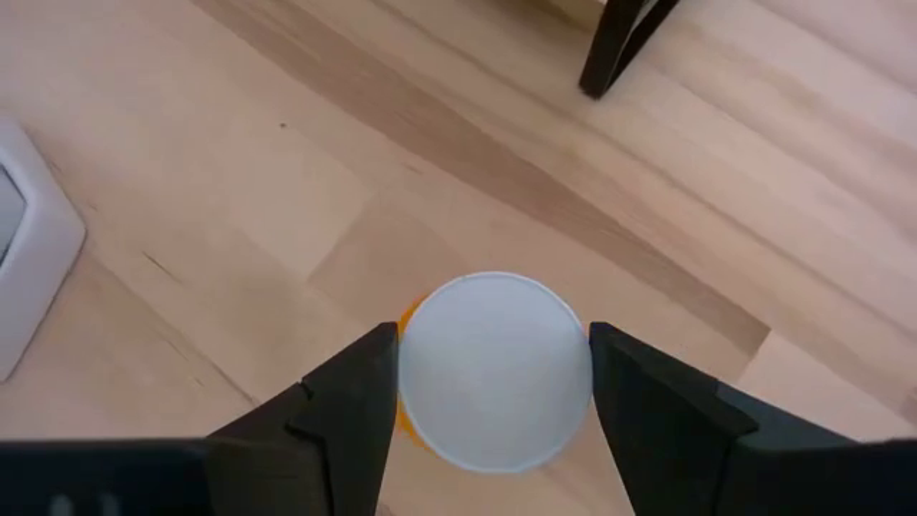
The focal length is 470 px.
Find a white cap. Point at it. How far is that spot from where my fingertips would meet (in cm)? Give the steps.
Where the fingertips would meet: pixel (500, 340), depth ≈ 10.9 cm
White cap: pixel (495, 359), depth ≈ 10.5 cm
Forward = object depth - fingertip depth = 10.5 - 10.9 = -0.4 cm
Right of the fingertips ≈ -0.2 cm
Down from the fingertips ≈ 0.4 cm
Straight-line distance = sqrt(forward^2 + right^2 + down^2) = sqrt((-0.4)^2 + (-0.2)^2 + 0.4^2) = 0.6 cm
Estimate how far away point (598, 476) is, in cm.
16.6
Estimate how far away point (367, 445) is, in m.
0.078
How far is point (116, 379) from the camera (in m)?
0.182
